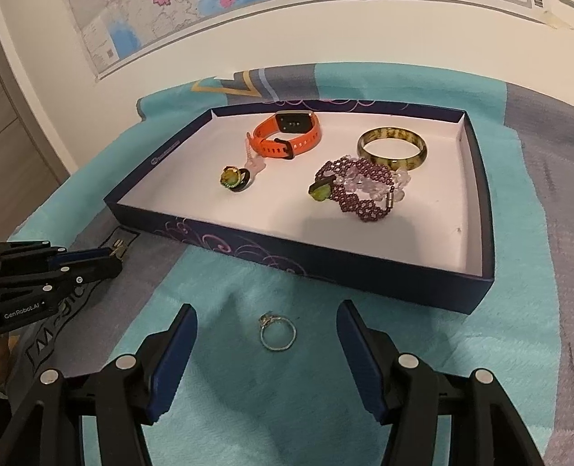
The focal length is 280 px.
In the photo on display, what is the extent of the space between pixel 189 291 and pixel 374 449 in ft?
0.461

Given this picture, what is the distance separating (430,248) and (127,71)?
0.696m

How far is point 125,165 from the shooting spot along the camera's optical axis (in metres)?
0.351

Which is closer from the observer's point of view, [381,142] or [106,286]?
[106,286]

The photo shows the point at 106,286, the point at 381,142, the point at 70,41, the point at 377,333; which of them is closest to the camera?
the point at 377,333

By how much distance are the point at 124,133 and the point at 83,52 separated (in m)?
0.365

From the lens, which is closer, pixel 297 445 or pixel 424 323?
pixel 297 445

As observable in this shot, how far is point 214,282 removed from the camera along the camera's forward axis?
0.169 meters

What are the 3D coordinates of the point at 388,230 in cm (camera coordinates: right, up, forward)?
(6.4, 0.2, 16.7)

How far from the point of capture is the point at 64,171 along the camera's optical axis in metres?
1.063

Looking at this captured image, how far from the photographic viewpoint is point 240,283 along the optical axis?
0.537 ft

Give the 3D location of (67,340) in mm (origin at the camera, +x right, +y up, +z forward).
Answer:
(-169, -84, 153)

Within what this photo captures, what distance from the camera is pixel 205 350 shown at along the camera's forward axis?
0.448ft

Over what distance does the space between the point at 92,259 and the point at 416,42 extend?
408 millimetres

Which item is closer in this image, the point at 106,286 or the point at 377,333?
the point at 377,333

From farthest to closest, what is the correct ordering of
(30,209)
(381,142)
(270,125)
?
(30,209) > (270,125) > (381,142)

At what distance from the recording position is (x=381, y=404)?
63 mm

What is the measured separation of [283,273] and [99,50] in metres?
0.743

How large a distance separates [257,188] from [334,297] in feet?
0.388

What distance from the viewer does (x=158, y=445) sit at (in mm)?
99

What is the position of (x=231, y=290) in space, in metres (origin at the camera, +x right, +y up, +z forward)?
(-0.033, -0.034, 0.162)

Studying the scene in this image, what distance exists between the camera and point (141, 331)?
0.152m

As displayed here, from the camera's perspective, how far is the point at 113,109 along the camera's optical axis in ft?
2.058
